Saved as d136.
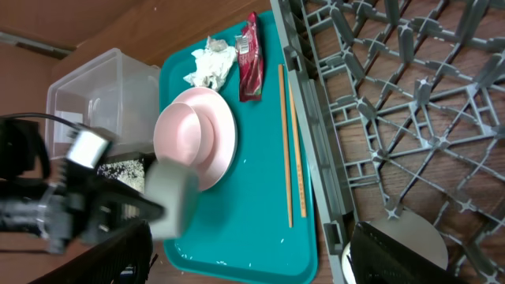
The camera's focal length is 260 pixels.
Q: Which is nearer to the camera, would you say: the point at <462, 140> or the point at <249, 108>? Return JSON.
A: {"estimate": "point at <462, 140>"}
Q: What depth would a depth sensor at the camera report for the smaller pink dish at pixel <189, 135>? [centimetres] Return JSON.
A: {"estimate_cm": 45.8}
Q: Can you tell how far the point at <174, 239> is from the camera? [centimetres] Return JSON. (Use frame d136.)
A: {"estimate_cm": 49.2}
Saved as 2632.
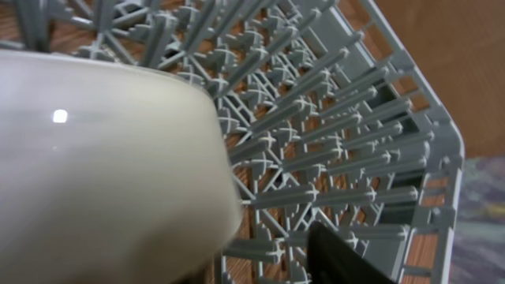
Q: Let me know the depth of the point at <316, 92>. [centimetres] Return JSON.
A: {"estimate_cm": 33.1}
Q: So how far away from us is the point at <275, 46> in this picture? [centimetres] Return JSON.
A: {"estimate_cm": 24.2}
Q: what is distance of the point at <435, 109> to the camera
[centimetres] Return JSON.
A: {"estimate_cm": 34.7}
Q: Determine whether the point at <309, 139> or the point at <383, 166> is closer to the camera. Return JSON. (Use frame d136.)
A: {"estimate": "point at <309, 139>"}
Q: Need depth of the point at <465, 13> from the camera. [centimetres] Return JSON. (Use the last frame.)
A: {"estimate_cm": 40.3}
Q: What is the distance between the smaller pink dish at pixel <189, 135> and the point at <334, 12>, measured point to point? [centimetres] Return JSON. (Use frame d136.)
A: {"estimate_cm": 30.1}
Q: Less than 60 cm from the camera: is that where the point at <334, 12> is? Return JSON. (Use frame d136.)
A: {"estimate": true}
